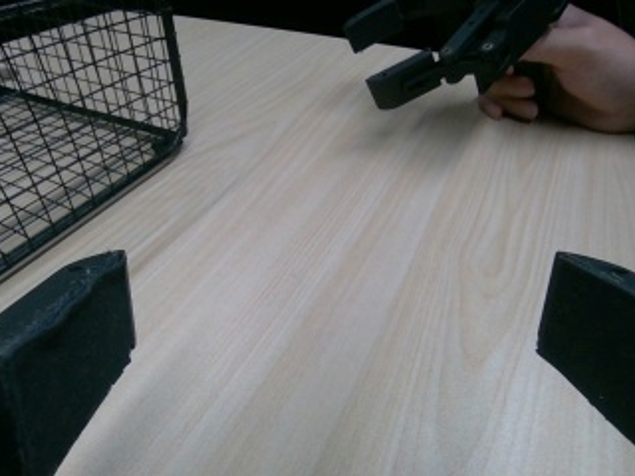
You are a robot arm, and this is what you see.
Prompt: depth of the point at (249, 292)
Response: The point at (249, 292) appears at a camera distance of 187 mm.

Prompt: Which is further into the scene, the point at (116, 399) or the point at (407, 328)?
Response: Between the point at (407, 328) and the point at (116, 399), the one that lies farther from the camera is the point at (407, 328).

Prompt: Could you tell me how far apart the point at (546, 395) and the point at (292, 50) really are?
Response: The point at (546, 395) and the point at (292, 50) sit about 399 mm from each other.

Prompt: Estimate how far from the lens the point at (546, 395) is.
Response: Measured from the camera, the point at (546, 395) is 154 mm away.

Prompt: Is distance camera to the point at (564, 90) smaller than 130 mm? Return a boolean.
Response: false

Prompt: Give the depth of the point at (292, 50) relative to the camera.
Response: The point at (292, 50) lies at roughly 446 mm from the camera.

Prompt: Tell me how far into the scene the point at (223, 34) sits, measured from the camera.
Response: From the viewpoint of this photo, the point at (223, 34) is 492 mm away.

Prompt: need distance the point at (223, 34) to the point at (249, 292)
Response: As the crow flies, the point at (223, 34) to the point at (249, 292) is 409 mm.

